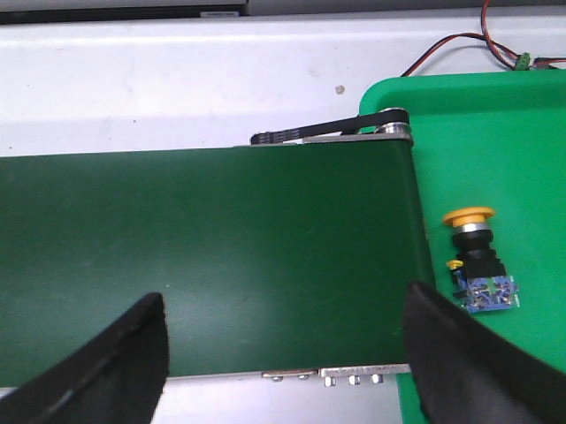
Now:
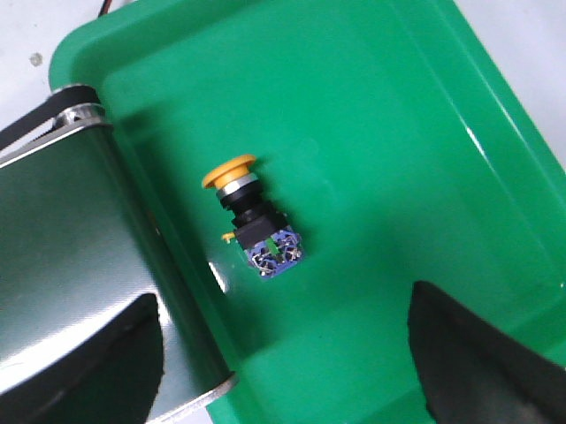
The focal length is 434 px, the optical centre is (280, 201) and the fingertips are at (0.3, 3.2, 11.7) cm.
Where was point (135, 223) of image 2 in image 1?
[413, 222]
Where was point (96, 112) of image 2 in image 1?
[408, 131]
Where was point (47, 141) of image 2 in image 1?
[369, 138]
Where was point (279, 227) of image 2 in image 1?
[500, 273]
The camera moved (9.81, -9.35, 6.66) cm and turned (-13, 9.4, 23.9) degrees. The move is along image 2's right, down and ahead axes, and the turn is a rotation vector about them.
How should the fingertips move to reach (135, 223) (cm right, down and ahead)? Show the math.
In image 1: (413, 222)
Lens distortion: small
Without the rotation = (413, 222) rotated by (13, -9.4, -23.9) degrees = (319, 85)
Parallax in x = 319 - 135 = 184 px
Pixels from centre = 319 - 280 = 39 px
Depth = (focal length * move right - pixels from centre * move ahead) / parallax = (434 * 9.81 - 39 * 6.66) / 184 = (4257.54 - 259.74) / 184 = 3997.8 / 184 = 21.7 cm
Right of the camera = (x - centre x) * depth / focal length = (135 - 280) * 21.7 / 434 = -7.2 cm
Down from the camera = (y - centre y) * depth / focal length = (223 - 201) * 21.7 / 434 = 1.1 cm
From the fingertips = (right, down, depth) - fingertips = (-7.2, 1.1, 21.7) - (0.3, 3.2, 11.7) = (-7.5, -2.1, 10.0) cm
Between the fingers? no
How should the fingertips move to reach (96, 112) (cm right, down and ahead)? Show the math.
In image 1: (408, 131)
Lens distortion: small
Without the rotation = (408, 131) rotated by (13, -9.4, -23.9) degrees = (280, -4)
Parallax in x = 280 - 96 = 184 px
Pixels from centre = 280 - 280 = 0 px
Depth = (focal length * move right - pixels from centre * move ahead) / parallax = (434 * 9.81 - 0 * 6.66) / 184 = (4257.54 - 0) / 184 = 4257.54 / 184 = 23.1 cm
Right of the camera = (x - centre x) * depth / focal length = (96 - 280) * 23.1 / 434 = -9.8 cm
Down from the camera = (y - centre y) * depth / focal length = (112 - 201) * 23.1 / 434 = -4.7 cm
From the fingertips = (right, down, depth) - fingertips = (-9.8, -4.7, 23.1) - (0.3, 3.2, 11.7) = (-10.1, -7.9, 11.4) cm
Between the fingers? no
